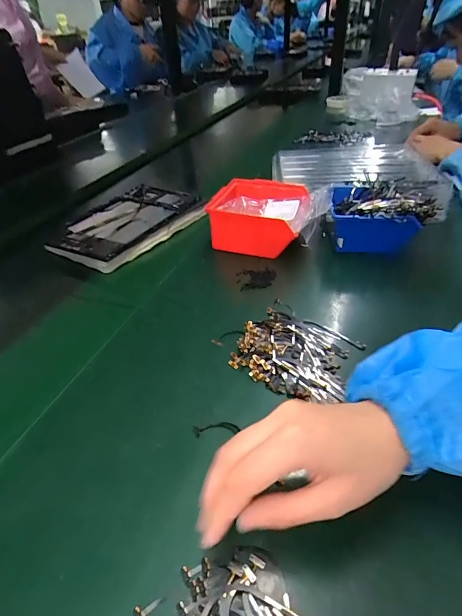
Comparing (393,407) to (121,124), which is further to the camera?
(121,124)

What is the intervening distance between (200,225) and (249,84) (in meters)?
1.19

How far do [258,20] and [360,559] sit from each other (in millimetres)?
2181

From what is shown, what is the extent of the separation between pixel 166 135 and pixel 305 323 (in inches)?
54.28

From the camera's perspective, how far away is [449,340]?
0.27m

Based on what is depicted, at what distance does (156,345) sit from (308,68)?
4.297 feet

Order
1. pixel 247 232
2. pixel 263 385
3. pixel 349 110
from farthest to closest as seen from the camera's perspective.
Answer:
1. pixel 349 110
2. pixel 247 232
3. pixel 263 385

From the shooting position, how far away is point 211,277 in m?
0.49

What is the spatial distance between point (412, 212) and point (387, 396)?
1.027ft

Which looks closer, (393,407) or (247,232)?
(393,407)

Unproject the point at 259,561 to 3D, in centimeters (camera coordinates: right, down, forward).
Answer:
(1.8, 16.2, 23.1)

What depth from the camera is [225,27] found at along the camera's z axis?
2333 mm

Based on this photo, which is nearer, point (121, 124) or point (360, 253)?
point (360, 253)

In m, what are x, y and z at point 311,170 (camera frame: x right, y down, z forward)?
(0.142, -0.242, 0.652)

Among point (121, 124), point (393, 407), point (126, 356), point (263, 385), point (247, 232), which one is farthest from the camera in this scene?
point (121, 124)

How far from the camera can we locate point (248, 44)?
5.969ft

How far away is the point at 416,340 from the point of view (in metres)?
0.27

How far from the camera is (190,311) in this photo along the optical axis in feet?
1.46

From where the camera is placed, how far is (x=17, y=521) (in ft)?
0.89

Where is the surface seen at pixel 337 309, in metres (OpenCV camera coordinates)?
(0.124, 0.002, 0.426)

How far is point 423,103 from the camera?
92.8 cm

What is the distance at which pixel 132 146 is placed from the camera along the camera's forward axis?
5.068ft

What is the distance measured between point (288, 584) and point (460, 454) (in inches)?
5.14
